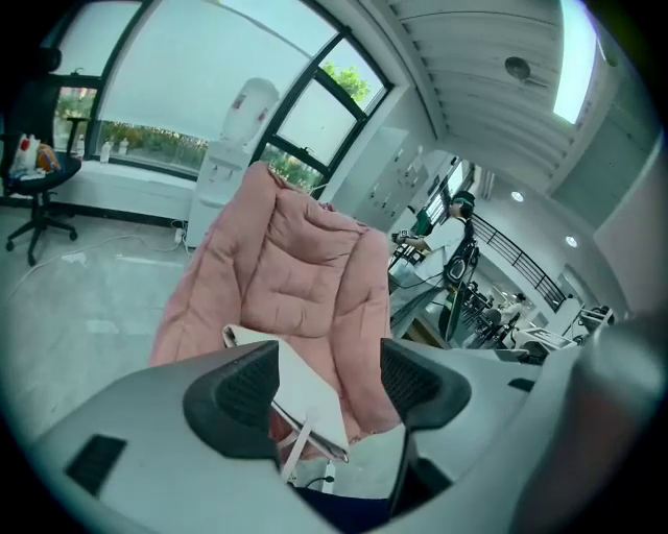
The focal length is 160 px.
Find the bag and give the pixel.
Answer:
(304, 389)

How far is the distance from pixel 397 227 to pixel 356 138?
1440mm

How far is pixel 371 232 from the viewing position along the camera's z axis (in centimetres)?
71.5

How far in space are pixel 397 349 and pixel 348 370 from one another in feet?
1.666

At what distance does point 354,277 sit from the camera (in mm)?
650

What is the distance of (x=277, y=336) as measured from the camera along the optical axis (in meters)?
0.548

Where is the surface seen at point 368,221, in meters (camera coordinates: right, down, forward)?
(0.463, -0.538, 1.910)

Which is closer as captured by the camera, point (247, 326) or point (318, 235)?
point (247, 326)

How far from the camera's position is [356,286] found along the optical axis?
25.00 inches

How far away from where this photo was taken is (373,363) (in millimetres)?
444

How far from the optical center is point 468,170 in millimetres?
3225

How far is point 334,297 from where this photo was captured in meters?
0.652

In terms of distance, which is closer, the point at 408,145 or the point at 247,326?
the point at 247,326

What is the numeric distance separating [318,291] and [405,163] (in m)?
1.811

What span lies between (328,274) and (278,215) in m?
0.301

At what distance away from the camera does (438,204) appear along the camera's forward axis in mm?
3909

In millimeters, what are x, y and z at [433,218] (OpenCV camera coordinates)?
(2987, -1359, 4090)

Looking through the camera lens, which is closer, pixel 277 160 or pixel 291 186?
pixel 291 186
